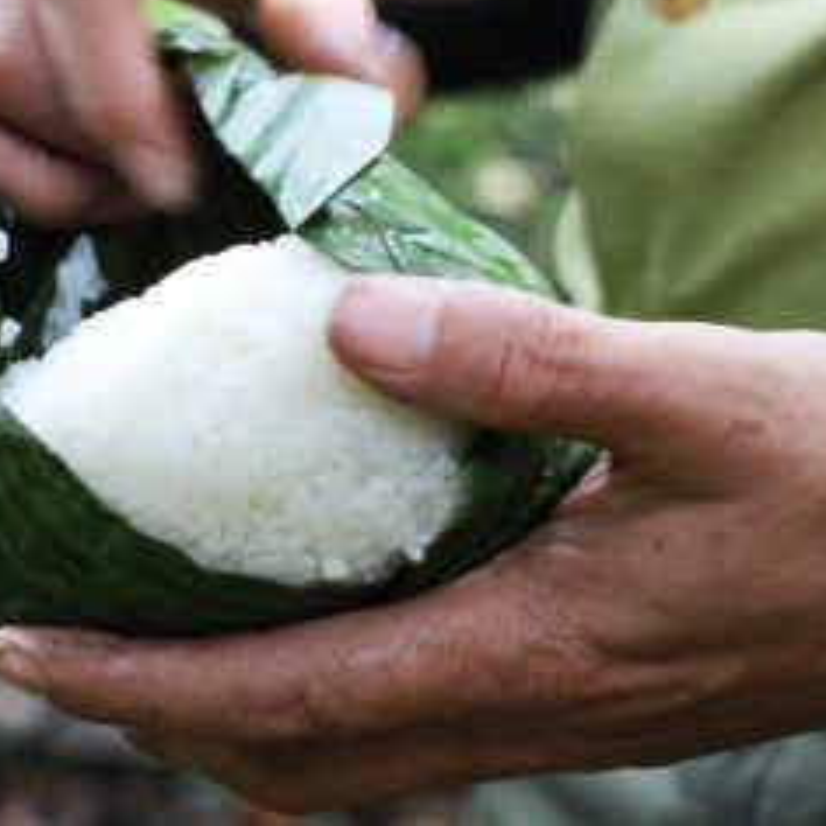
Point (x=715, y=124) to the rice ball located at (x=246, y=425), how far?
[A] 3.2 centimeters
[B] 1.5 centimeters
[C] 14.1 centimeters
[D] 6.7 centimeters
C
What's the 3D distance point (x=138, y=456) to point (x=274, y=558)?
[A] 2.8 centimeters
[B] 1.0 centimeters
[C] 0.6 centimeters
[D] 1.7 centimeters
A
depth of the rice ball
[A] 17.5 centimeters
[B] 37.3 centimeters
B
